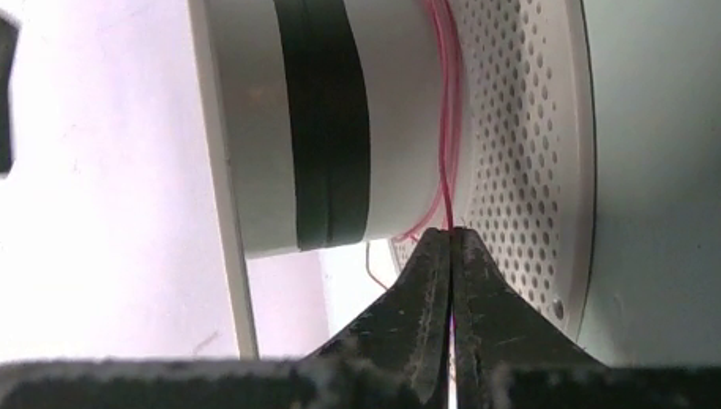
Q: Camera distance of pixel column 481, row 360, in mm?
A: 79 millimetres
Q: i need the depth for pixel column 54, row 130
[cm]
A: 64.4 centimetres
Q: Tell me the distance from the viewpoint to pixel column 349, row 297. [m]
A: 0.481 metres
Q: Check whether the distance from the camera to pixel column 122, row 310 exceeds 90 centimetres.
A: No
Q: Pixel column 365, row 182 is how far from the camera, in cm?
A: 18.1 centimetres
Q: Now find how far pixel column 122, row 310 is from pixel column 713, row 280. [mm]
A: 647 millimetres
